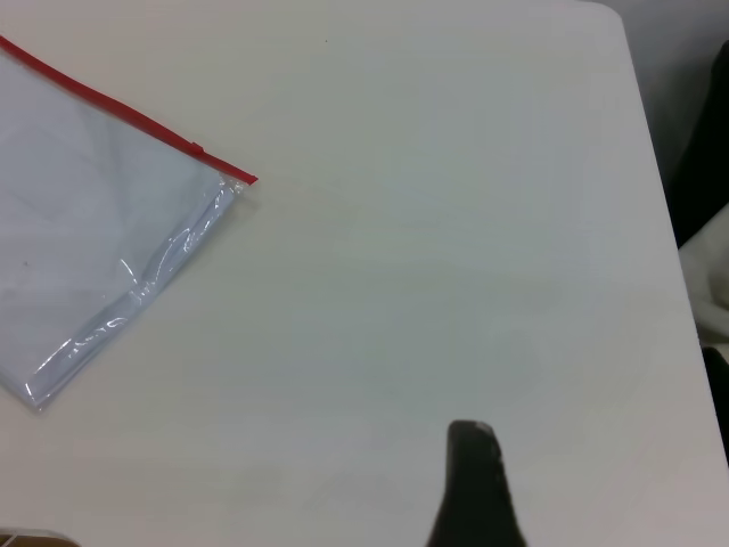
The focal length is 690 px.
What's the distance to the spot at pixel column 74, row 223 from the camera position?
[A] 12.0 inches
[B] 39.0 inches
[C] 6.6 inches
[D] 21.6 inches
[D]
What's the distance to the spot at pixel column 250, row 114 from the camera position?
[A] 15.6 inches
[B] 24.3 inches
[B]
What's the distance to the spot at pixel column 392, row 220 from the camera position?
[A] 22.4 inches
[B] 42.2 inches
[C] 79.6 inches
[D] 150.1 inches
[A]
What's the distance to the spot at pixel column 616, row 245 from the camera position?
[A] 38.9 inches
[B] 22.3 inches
[B]
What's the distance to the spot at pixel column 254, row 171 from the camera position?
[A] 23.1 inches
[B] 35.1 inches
[A]
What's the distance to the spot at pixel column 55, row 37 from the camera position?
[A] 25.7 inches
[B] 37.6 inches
[A]
